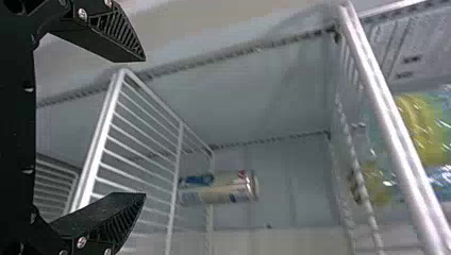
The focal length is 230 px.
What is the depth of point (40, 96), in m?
0.39
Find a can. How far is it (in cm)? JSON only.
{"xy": [224, 187], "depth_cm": 36.6}
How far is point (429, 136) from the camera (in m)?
0.17
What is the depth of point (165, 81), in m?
0.35
